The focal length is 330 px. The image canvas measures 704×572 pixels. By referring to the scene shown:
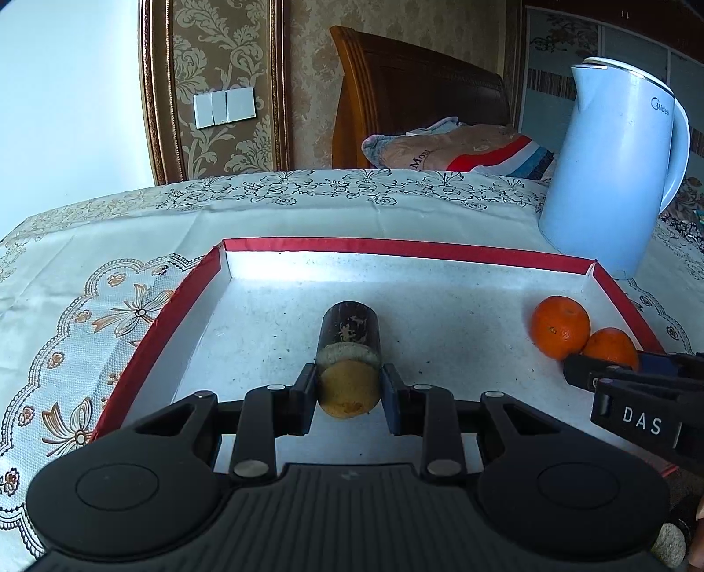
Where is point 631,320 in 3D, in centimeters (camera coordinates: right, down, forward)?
(21.7, 2.1, 18.2)

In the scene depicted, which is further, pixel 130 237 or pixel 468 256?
pixel 130 237

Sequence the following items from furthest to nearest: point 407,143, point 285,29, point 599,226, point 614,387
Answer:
point 407,143 → point 285,29 → point 599,226 → point 614,387

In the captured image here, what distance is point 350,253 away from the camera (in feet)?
0.792

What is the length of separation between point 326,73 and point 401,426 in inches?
45.77

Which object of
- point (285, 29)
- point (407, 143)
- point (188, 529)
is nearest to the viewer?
point (188, 529)

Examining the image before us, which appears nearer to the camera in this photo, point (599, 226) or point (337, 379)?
point (337, 379)

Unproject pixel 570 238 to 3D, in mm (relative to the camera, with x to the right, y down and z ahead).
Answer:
(246, -60, 302)

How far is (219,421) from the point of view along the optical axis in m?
0.091

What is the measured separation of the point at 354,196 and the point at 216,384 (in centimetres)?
30.0

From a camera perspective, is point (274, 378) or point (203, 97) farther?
point (203, 97)

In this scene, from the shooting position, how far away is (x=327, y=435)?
6.05 inches

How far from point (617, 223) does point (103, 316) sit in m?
0.498

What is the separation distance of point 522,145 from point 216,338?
1.748 metres

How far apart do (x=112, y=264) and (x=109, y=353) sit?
0.137 metres

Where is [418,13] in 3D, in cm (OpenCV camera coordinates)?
(32.7, -131.6, 110.9)

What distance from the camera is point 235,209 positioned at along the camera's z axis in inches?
14.57

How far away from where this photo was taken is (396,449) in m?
0.148

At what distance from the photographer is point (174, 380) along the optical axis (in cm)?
16.8

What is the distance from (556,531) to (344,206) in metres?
0.373

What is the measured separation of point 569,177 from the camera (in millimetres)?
287

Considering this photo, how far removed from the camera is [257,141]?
2.755ft

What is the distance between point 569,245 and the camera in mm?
305
